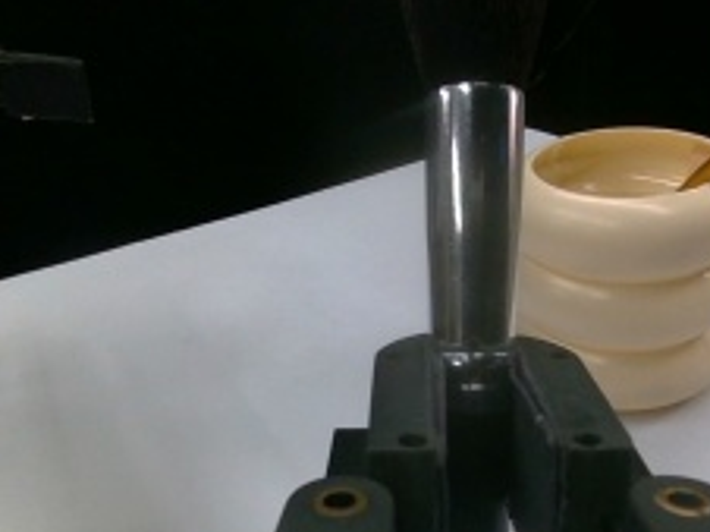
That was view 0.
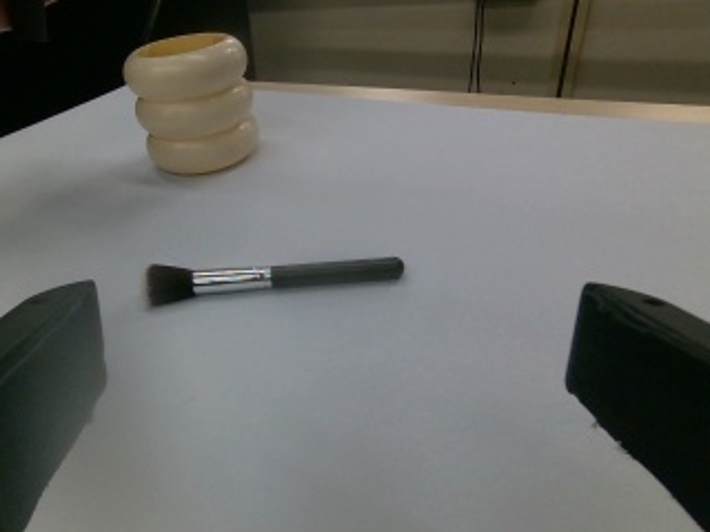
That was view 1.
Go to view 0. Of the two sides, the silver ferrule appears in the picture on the right.
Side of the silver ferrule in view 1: left.
